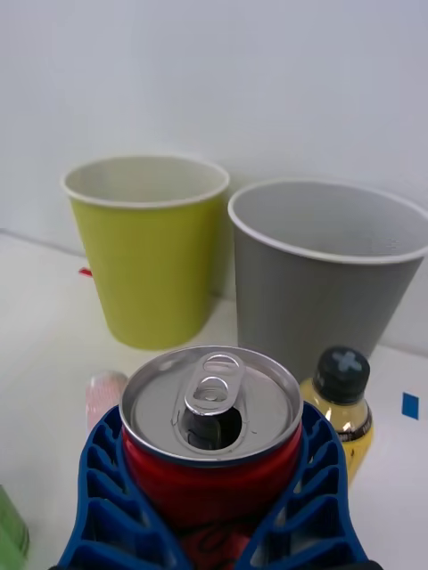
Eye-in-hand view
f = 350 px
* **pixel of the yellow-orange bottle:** <344, 411>
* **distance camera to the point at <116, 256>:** 417 mm.
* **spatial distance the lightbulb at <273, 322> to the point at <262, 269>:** Not visible.
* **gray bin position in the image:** <321, 285>
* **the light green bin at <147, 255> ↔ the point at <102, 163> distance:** 165 mm.
